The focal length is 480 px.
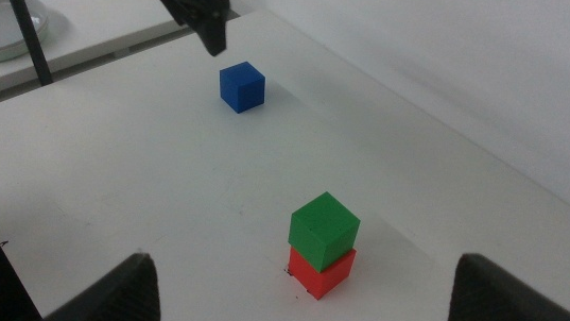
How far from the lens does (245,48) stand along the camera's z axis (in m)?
0.844

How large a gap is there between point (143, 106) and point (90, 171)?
0.141 m

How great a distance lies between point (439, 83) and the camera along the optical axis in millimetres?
728

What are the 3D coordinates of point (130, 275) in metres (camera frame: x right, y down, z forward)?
(-0.032, 0.024, 0.099)

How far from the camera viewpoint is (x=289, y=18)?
0.936m

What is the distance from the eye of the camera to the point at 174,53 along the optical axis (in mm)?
820

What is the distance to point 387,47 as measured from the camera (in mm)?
776

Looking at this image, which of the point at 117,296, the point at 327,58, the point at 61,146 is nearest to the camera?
the point at 117,296

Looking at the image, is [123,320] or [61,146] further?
[61,146]

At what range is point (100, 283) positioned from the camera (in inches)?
3.80

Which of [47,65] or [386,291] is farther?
[47,65]

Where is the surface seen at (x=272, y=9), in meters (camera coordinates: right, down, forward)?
(-0.026, -0.304, 0.967)

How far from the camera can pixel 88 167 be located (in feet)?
2.082

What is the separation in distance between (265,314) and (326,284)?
0.072m

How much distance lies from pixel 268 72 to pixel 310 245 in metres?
0.402

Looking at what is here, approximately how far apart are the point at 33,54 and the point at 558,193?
29.80 inches

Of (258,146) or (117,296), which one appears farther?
(258,146)

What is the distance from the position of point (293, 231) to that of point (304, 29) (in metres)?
0.532

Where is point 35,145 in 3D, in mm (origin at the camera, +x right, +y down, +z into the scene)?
(-340, -21, 654)

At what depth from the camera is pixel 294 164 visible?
2.192 feet

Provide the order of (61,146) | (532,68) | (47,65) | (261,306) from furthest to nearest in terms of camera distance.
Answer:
(47,65)
(61,146)
(532,68)
(261,306)

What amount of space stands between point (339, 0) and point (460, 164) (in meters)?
0.339

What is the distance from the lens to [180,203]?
60.6cm
